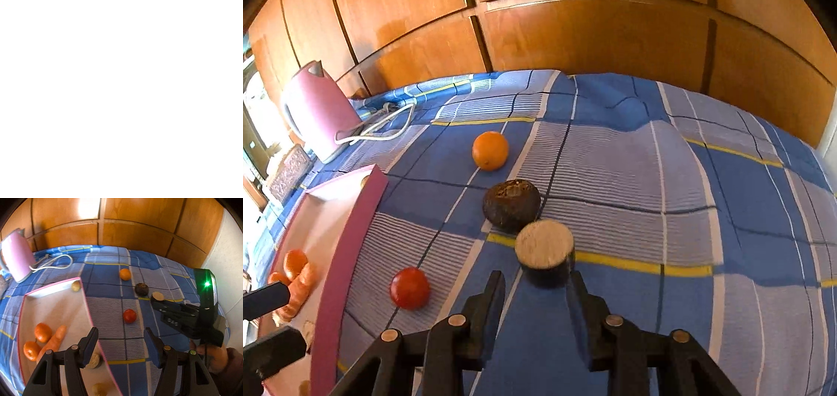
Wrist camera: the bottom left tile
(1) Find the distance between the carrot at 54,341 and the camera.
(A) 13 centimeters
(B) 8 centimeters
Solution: (A) 13 centimeters
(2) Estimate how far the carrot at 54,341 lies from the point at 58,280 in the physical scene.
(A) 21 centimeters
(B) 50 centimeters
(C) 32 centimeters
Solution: (A) 21 centimeters
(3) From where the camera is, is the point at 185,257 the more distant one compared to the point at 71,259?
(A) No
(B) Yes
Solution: (B) Yes
